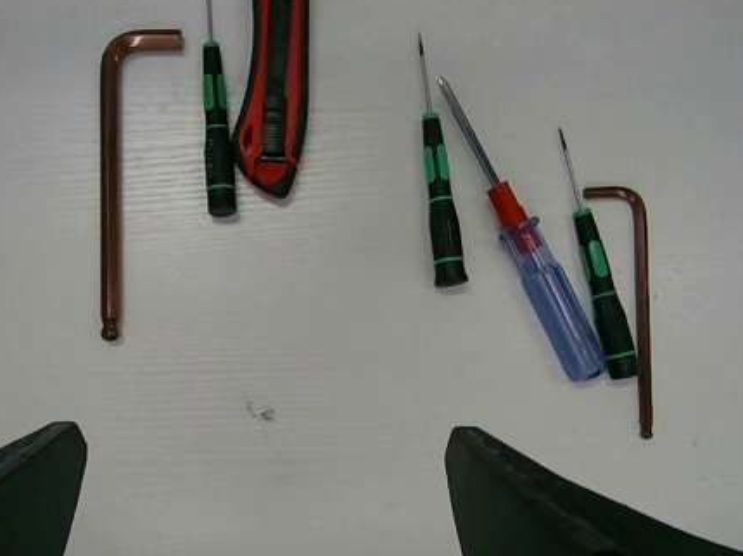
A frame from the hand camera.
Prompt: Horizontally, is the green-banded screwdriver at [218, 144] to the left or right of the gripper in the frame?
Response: left

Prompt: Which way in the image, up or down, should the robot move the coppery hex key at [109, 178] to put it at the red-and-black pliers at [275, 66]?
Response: up

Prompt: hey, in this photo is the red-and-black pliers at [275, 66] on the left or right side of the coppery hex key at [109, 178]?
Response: right

